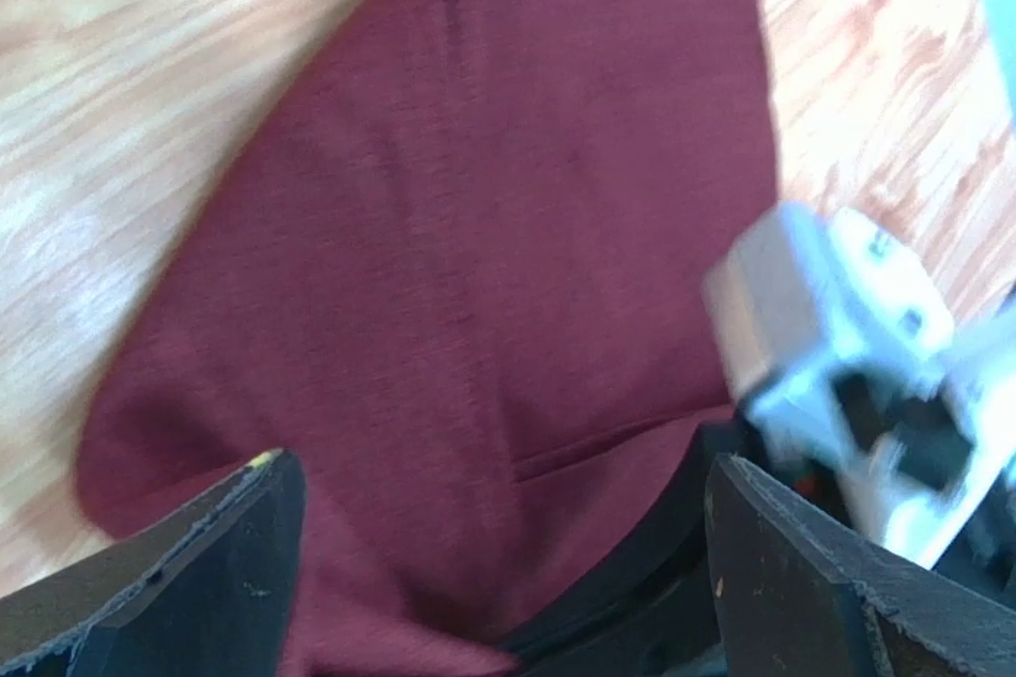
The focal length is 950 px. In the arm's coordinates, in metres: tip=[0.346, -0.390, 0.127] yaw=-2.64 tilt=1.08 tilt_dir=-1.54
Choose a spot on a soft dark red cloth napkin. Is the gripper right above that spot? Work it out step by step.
Soft dark red cloth napkin: pixel (426, 320)
Spot straight below the gripper: (216, 443)
Offset right in the image ≈ 0.063 m
Offset up in the image ≈ 0.034 m
Image right, in the arm's axes = (cos(yaw), sin(yaw)) = (cos(-2.64), sin(-2.64)) = (-0.877, -0.481)
Image up, in the arm's axes = (-sin(yaw), cos(yaw)) = (0.481, -0.877)
Move = offset right * image right + offset up * image up = 0.063 * (-0.877, -0.481) + 0.034 * (0.481, -0.877) = (-0.039, -0.060) m
Target = tip + move = (0.346, -0.390) + (-0.039, -0.060) = (0.307, -0.450) m
Length of the move = sqrt((-0.039)^2 + (-0.060)^2) = 0.072 m
Lined up (within 0.02 m)? 0.072 >= 0.02, so no
